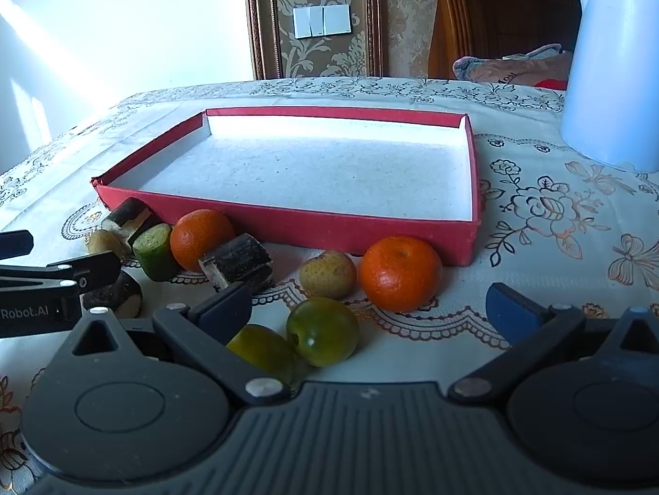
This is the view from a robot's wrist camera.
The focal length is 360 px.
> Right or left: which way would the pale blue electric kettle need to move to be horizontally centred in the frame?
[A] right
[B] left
[B]
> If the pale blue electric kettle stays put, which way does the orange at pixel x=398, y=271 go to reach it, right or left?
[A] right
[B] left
[A]
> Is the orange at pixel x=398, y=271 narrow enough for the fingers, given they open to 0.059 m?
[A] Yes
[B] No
[A]
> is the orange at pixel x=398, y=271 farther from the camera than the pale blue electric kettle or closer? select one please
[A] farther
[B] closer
[B]
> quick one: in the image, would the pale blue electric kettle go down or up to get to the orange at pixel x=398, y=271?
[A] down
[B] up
[A]
